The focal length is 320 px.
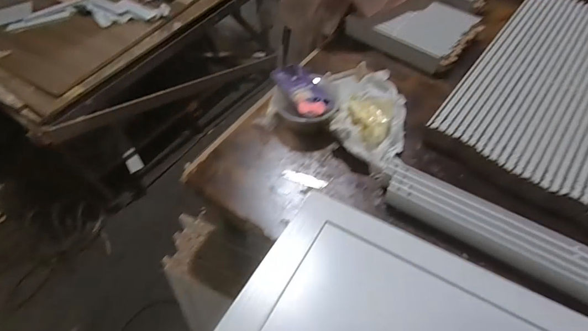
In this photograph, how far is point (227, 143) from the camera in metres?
0.712

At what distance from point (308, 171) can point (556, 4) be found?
763 mm

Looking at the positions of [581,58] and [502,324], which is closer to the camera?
[502,324]

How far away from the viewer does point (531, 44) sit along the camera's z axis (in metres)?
0.755

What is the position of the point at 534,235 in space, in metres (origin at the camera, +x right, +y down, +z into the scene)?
(0.393, 0.114, 0.517)

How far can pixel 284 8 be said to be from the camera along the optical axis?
94.4 cm

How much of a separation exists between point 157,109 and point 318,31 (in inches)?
45.81

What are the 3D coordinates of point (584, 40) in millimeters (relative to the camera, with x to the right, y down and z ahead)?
(687, -296, 749)

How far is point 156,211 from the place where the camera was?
5.945 feet

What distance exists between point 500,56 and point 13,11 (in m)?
2.127

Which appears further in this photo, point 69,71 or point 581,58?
point 69,71

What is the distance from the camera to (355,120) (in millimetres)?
676

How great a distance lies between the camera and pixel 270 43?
76.48 inches

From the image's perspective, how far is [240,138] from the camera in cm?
71.9

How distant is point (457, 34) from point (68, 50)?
4.720ft

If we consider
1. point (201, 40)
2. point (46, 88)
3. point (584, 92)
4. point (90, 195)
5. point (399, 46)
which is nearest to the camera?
point (584, 92)

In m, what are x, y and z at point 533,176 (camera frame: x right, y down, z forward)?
(0.433, 0.021, 0.574)

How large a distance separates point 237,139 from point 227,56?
1634 mm

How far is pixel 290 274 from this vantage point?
51.2 centimetres

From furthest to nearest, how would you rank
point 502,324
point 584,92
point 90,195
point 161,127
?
1. point 161,127
2. point 90,195
3. point 584,92
4. point 502,324

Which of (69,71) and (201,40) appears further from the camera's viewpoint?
(201,40)

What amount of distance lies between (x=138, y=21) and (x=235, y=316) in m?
1.427

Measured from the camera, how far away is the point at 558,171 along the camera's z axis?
57.3cm
